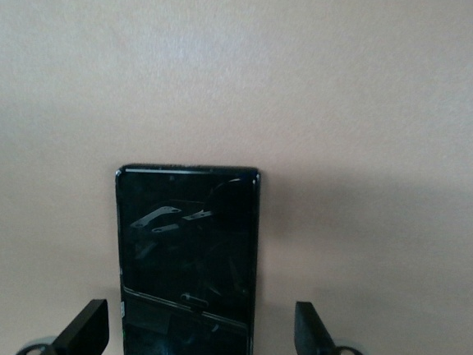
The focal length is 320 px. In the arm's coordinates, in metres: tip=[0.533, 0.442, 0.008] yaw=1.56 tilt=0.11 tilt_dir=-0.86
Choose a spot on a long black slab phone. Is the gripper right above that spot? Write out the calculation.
Long black slab phone: pixel (186, 274)
Where the gripper would land: (205, 306)
Gap right in the picture ≈ -0.009 m
Gap up in the picture ≈ 0.018 m
Picture right, in the arm's axes = (cos(yaw), sin(yaw)) = (cos(1.56), sin(1.56)) = (0.011, 1.000)
Picture up, in the arm's axes = (-sin(yaw), cos(yaw)) = (-1.000, 0.011)
Move = gap right · picture right + gap up · picture up = -0.009 · (0.011, 1.000) + 0.018 · (-1.000, 0.011) = (-0.018, -0.009) m
Goal = tip + move = (0.533, 0.442) + (-0.018, -0.009) = (0.515, 0.433) m
Length of the move = √((-0.018)² + (-0.009)²) = 0.02012 m
Lined up (within 0.02 m)? 0.02012 ≥ 0.02, so no
